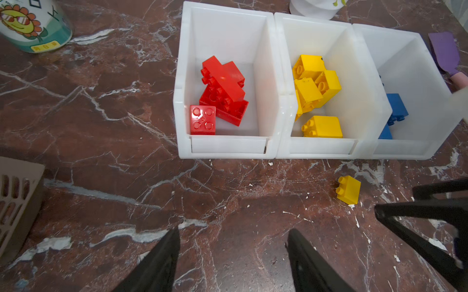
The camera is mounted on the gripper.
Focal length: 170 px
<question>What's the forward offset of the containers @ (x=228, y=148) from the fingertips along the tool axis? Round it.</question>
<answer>0.11 meters</answer>
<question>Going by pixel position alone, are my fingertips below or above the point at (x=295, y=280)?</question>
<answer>above</answer>
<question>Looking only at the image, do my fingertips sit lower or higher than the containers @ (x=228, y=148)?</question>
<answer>lower</answer>
